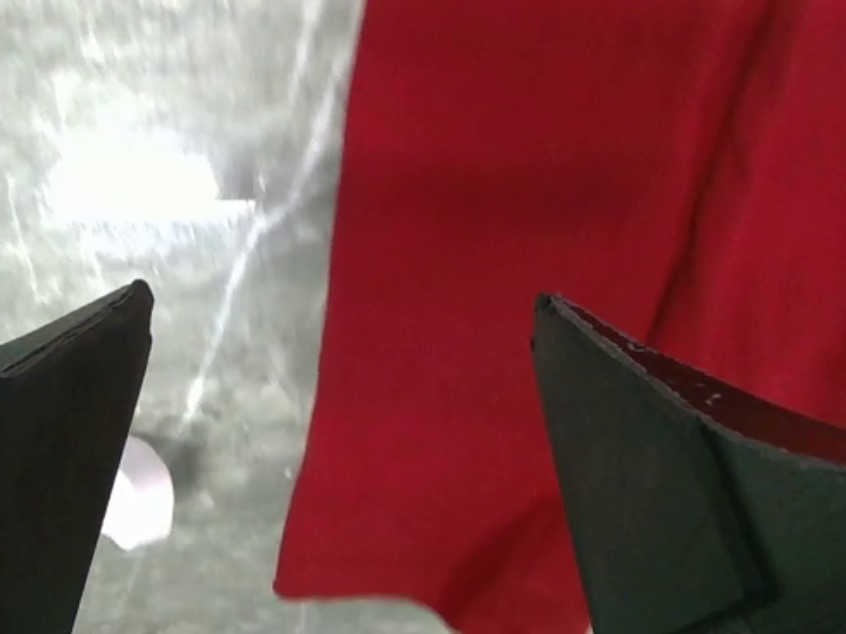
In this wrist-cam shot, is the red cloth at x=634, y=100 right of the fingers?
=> Yep
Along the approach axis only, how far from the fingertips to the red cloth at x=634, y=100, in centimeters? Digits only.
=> 8.5
